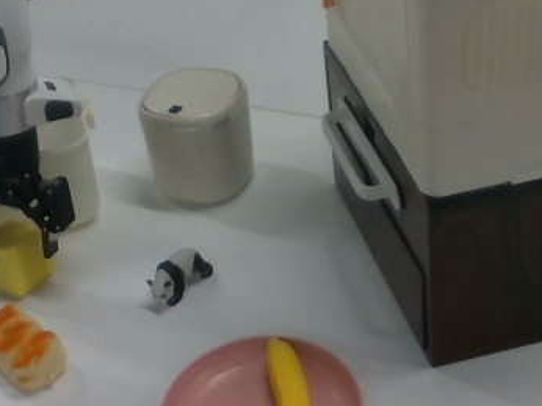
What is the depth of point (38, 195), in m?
1.10
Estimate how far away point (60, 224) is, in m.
1.08
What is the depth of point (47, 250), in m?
1.11
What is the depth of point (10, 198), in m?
1.08
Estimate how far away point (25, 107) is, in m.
1.01
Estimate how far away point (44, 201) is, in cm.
109.9
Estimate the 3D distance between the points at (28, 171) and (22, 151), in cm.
2.9
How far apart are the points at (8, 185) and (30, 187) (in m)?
0.03
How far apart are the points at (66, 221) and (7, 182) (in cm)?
8.0
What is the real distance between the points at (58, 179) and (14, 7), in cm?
20.6
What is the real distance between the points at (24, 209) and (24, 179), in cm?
3.7
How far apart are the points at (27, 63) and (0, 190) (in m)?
0.16
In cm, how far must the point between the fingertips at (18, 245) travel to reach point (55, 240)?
6.0
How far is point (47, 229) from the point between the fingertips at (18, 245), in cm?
7.1
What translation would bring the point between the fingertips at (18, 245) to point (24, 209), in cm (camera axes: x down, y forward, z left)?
-4.6, -5.7, -2.0
